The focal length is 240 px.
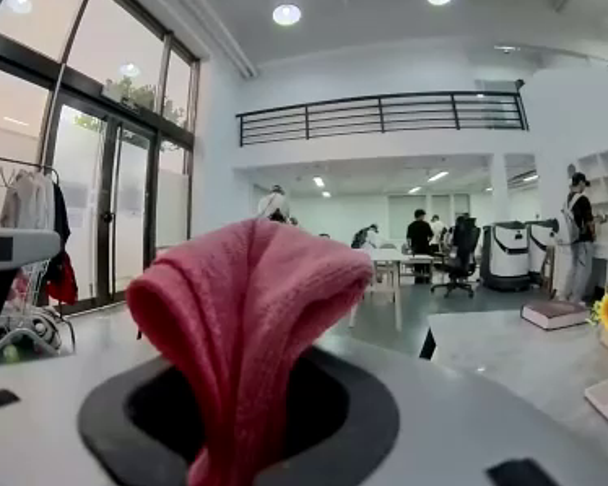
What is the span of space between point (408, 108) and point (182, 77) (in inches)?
175.09

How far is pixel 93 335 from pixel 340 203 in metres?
5.631

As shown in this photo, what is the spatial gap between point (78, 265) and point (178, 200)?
6.817ft

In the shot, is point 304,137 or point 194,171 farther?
point 304,137

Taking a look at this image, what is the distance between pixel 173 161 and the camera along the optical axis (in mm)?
3641

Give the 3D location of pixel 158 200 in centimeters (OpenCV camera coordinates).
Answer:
(-229.0, -63.5, 338.3)

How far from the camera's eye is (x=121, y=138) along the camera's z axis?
2495 mm

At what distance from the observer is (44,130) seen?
1.436m

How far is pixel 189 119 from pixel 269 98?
6.420 feet

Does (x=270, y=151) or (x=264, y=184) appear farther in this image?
(x=264, y=184)

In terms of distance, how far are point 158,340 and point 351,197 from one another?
630.5 centimetres

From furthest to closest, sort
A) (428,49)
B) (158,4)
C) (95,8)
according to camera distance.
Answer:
(428,49), (158,4), (95,8)

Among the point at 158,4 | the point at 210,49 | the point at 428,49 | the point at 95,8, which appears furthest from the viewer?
the point at 428,49

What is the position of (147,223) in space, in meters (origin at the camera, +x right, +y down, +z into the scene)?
(-2.312, -0.241, 3.146)

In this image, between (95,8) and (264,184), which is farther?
(264,184)

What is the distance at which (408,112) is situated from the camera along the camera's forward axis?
169.42 inches

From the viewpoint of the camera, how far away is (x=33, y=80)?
1161 mm

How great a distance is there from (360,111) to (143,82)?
4.002 meters

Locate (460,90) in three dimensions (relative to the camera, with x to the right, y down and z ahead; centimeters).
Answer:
(325.7, -282.1, 407.0)

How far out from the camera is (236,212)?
17.252ft

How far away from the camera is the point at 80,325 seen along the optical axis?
74.10 inches

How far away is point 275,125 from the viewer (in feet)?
16.078

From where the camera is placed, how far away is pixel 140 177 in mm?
2948
